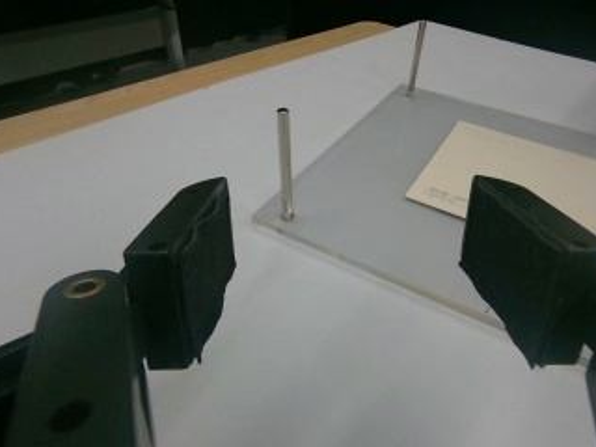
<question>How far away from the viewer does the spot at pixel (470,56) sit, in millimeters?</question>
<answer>~496 mm.</answer>
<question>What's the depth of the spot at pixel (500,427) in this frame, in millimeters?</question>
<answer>~154 mm.</answer>
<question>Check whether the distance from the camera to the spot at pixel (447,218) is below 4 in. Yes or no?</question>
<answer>No.</answer>
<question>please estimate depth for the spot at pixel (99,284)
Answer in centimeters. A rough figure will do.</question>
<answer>~7 cm.</answer>
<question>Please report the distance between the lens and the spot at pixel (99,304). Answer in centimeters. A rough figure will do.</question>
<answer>~7 cm.</answer>
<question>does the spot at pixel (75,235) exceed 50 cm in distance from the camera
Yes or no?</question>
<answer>No.</answer>
